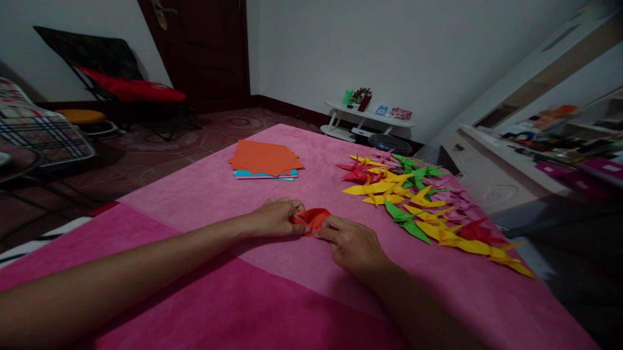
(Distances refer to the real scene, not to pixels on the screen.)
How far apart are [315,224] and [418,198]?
0.306 m

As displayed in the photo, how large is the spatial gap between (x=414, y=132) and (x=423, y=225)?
197.4cm

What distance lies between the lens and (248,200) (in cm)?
31.5

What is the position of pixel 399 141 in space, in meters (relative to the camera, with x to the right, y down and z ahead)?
(0.721, -0.337, 1.179)

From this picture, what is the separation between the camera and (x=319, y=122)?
245.8cm

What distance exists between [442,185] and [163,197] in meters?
0.723

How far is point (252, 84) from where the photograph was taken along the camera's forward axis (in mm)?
2174

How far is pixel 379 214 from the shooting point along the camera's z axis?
0.355 meters

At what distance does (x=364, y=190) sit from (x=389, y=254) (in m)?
0.185

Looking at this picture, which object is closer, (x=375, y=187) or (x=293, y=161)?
(x=375, y=187)

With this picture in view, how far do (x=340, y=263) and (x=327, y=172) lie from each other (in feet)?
0.962

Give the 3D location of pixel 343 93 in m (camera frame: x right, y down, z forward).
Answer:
(0.421, -1.272, 1.787)

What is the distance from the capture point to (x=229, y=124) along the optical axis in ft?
6.113

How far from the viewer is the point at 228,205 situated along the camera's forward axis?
0.973ft

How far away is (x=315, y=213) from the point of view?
288 millimetres

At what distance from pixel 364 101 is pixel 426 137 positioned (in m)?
0.922

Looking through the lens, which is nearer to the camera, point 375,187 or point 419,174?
point 375,187

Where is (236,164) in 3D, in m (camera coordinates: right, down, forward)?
(-0.192, -0.035, 0.398)

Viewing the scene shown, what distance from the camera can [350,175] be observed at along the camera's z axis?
1.416 ft

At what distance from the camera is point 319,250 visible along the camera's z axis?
0.255 meters
